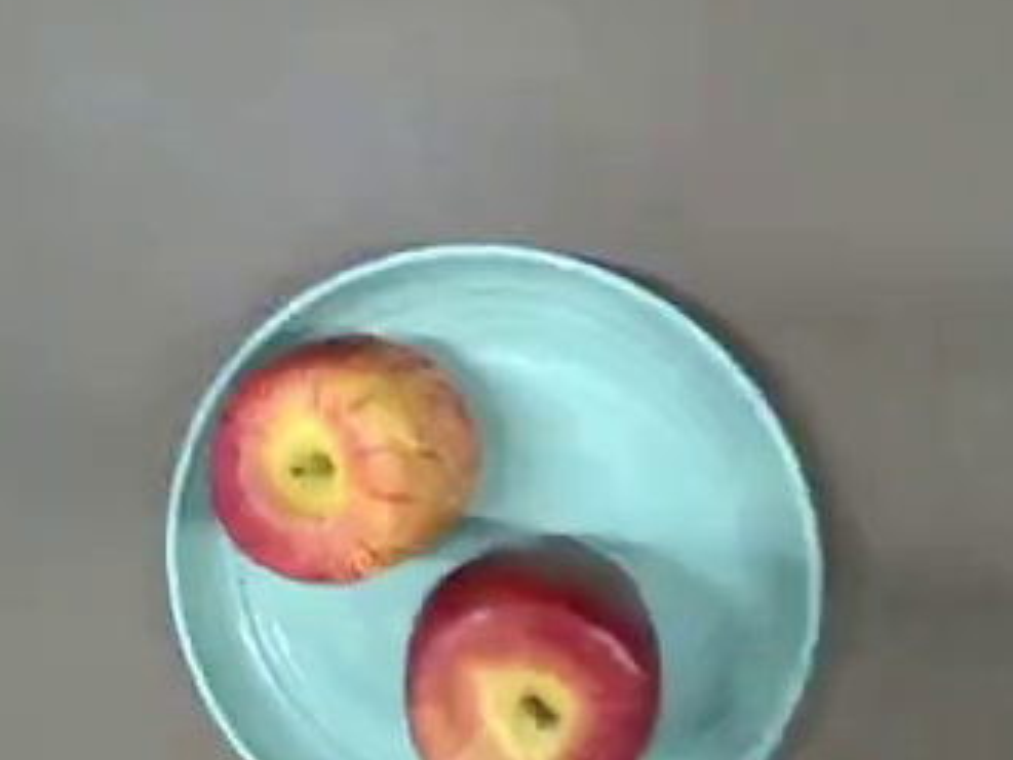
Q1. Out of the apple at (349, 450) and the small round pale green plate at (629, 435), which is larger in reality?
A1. the small round pale green plate

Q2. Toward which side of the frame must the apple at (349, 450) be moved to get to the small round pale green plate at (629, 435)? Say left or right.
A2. right

